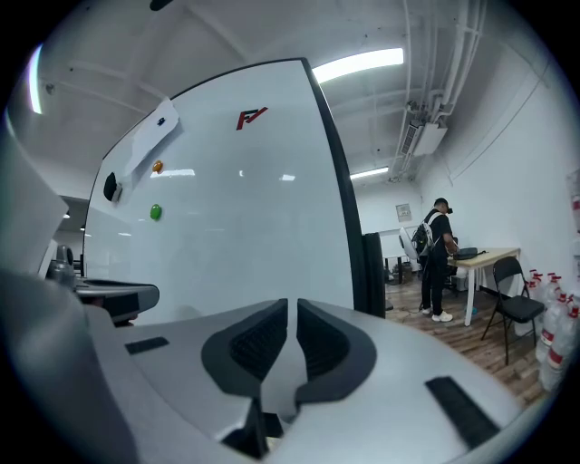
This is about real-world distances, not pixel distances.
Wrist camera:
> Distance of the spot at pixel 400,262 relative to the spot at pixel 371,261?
446.1cm
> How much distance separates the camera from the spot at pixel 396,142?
265.4cm
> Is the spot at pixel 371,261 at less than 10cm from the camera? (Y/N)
N
